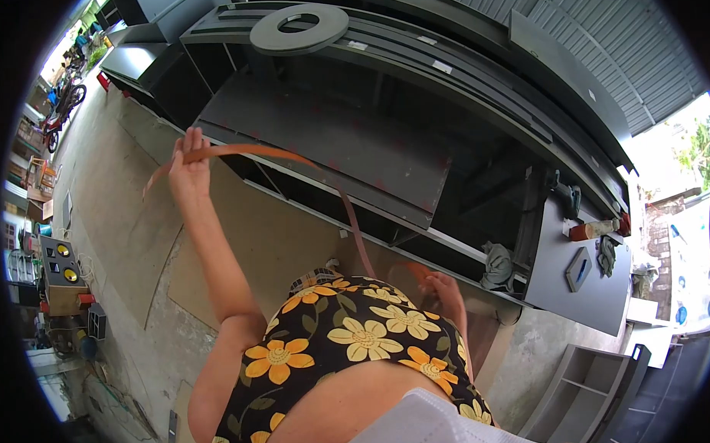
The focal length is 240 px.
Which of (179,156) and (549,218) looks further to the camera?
(549,218)

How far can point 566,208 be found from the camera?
563 mm

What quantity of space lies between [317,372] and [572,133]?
1029 mm

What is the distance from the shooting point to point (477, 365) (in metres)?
1.124

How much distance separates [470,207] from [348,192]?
0.909 metres

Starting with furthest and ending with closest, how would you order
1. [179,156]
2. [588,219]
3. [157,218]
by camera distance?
[157,218], [588,219], [179,156]

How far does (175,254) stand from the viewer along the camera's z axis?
121.9 centimetres

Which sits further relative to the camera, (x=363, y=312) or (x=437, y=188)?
(x=437, y=188)

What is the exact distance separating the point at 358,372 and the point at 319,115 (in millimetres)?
818

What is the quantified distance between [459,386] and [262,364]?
215 mm

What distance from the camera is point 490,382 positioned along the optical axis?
106.0 cm

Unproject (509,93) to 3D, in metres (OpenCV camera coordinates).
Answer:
(0.506, -0.433, 0.577)

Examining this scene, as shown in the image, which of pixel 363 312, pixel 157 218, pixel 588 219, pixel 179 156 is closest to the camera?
pixel 363 312

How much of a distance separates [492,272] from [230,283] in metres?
0.752

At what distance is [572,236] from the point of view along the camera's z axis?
54.7cm

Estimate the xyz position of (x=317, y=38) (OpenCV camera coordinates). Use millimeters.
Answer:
(-118, -544, 543)

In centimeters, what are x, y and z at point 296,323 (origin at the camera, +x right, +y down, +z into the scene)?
(-6.8, 11.7, 24.8)

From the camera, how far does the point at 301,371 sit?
0.182m

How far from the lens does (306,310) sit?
0.264 meters

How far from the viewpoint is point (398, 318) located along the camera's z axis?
0.281 m

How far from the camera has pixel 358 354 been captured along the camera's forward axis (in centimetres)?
21.1

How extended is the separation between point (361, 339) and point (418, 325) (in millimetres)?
87
